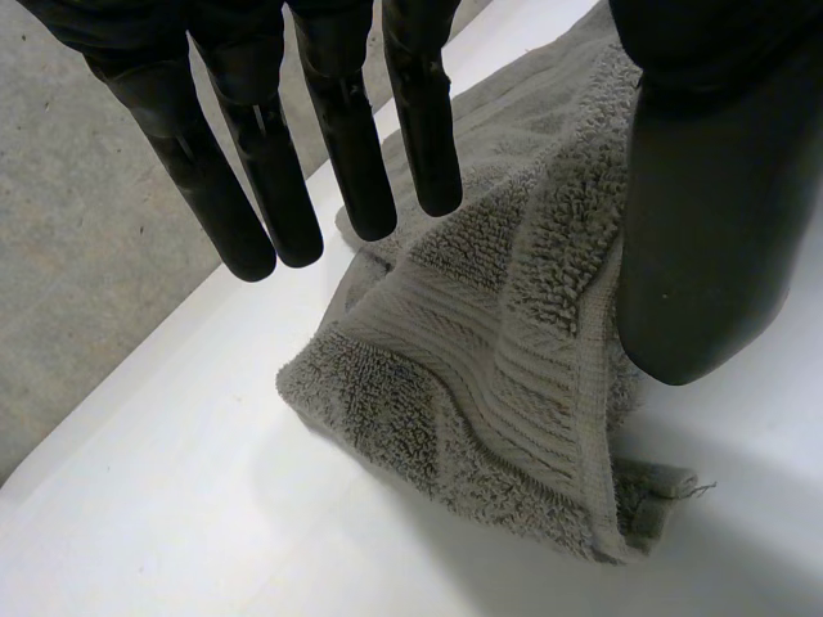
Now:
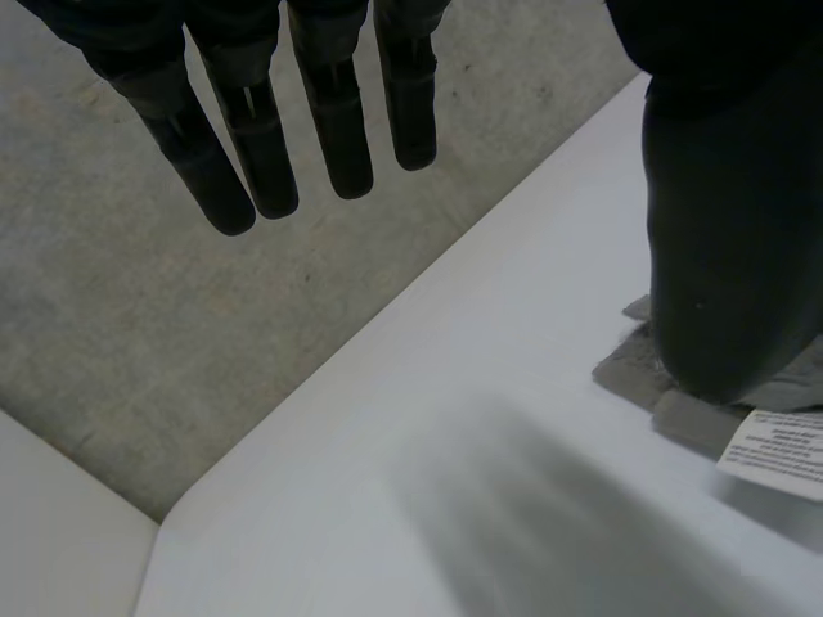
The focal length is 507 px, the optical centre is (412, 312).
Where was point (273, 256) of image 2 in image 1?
[99, 208]
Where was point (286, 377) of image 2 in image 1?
[128, 332]
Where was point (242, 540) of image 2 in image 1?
[73, 486]
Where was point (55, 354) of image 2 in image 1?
out of view
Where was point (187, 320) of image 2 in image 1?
[4, 279]
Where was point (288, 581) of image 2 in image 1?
[108, 508]
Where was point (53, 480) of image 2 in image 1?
out of view
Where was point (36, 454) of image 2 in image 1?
out of view
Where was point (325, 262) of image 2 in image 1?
[160, 213]
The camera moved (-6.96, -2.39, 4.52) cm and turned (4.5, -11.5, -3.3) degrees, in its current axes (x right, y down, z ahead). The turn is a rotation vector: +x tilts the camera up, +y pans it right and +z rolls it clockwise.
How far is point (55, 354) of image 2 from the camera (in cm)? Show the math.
Match in image 1: out of view, so can't triangulate
Depth ≈ 58.9 cm
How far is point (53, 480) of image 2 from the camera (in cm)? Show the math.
Match in image 1: out of view, so can't triangulate
Depth ≈ 55.2 cm
